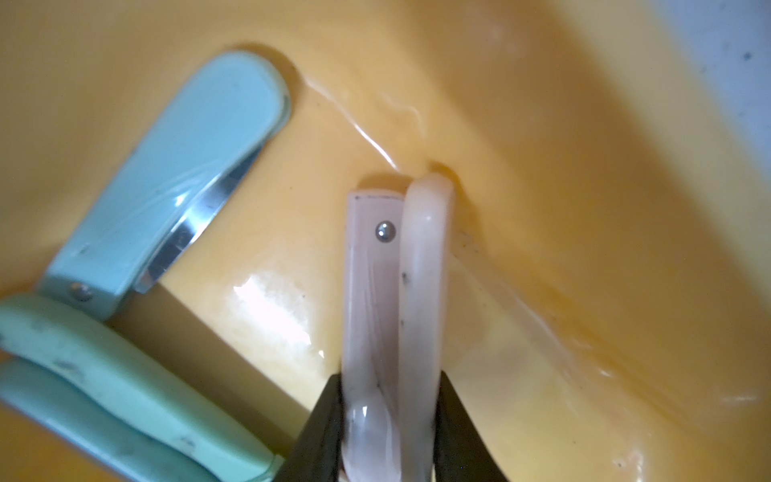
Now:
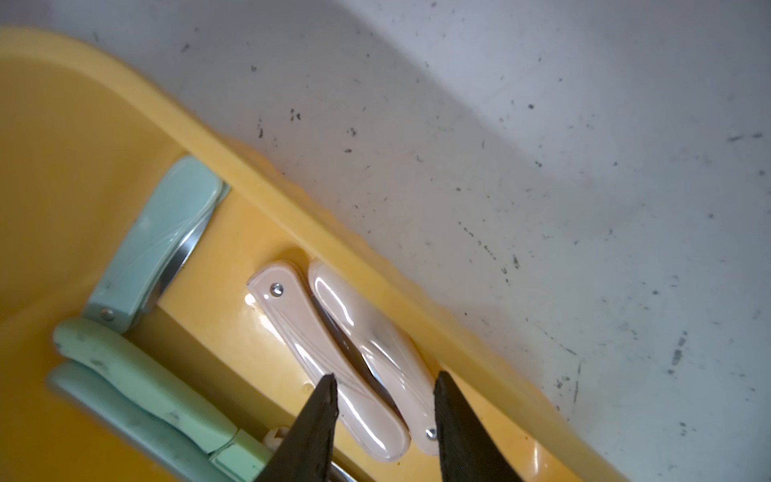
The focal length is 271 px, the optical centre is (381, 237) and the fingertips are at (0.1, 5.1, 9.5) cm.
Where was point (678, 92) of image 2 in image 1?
out of view
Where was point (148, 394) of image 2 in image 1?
[148, 412]
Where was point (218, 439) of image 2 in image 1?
[248, 471]
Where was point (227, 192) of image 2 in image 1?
[287, 118]
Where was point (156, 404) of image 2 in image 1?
[161, 426]
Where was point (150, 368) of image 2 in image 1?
[151, 373]
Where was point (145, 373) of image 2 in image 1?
[145, 382]
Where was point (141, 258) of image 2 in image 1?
[140, 212]
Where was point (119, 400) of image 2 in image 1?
[101, 418]
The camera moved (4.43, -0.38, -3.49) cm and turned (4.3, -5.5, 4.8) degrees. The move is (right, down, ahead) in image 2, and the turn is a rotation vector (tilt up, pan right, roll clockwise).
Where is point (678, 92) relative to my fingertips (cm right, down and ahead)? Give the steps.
In image 1: out of view, so can't triangulate
Estimated depth ≈ 10.3 cm
Right of the camera ≈ 11.3 cm
Down from the camera ≈ -5.2 cm
Offset = (right, down, depth) - fingertips = (11.3, -5.2, 10.3) - (0.1, 5.1, 9.5) = (11.2, -10.3, 0.8) cm
Would closing now pinch that exact spot? no
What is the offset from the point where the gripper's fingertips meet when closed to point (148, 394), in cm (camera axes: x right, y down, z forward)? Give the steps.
In image 1: (148, 412)
Lens distortion: small
With the camera's turn undone = (148, 412) rotated by (-4.3, 5.5, -4.8) degrees = (195, 446)
Disparity in y = 446 - 394 = 52 px
Pixels from centre = 446 - 237 = 209 px
Depth = (focal length * move down - pixels from centre * move ahead) / disparity = (271 * (-0.38) - 209 * (-3.49)) / 52 = (-102.98 - (-729.41)) / 52 = 626.43 / 52 = 12.0 cm
Right of the camera ≈ -10.4 cm
Down from the camera ≈ 6.5 cm
Offset = (right, down, depth) - fingertips = (-10.4, 6.5, 12.0) - (0.1, 5.1, 9.5) = (-10.5, 1.4, 2.5) cm
Would closing now pinch that exact spot? no
